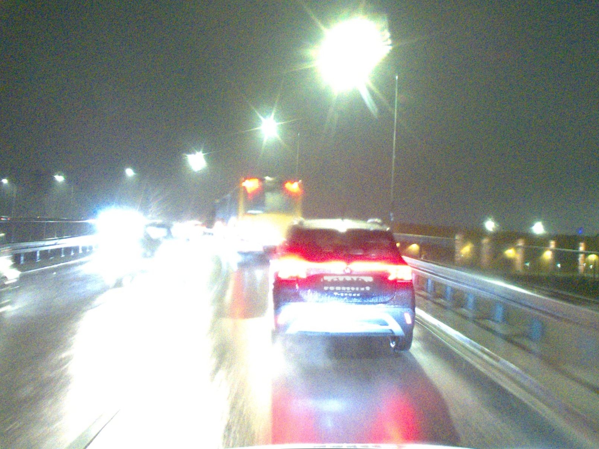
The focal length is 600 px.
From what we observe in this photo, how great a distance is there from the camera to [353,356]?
626 centimetres

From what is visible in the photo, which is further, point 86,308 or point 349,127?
point 86,308

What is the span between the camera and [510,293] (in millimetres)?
8025

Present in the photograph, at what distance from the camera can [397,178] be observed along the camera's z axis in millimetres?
6328

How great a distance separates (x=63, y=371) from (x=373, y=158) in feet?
12.3

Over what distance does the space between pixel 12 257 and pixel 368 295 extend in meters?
6.69

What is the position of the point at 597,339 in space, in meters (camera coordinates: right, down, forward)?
(3.04, 1.12, 6.04)

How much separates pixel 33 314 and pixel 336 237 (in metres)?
5.87

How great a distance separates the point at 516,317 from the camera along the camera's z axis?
29.7 feet

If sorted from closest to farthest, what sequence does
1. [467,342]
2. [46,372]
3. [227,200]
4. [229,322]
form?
[46,372] → [467,342] → [229,322] → [227,200]

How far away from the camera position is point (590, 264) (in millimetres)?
11448

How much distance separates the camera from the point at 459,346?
746 centimetres

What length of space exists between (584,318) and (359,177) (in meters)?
2.66

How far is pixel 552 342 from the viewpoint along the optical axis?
734cm

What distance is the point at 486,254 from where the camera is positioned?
54.9ft

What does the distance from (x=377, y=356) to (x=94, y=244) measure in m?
23.9

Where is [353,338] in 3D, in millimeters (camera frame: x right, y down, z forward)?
(553, 1122, 6210)

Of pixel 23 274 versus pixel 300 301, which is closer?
pixel 300 301

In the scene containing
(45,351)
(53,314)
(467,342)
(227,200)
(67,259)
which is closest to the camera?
(45,351)

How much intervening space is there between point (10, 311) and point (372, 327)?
22.0ft

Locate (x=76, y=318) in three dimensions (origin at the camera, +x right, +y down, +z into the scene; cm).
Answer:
(-338, 136, 936)

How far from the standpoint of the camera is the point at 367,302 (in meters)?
6.30
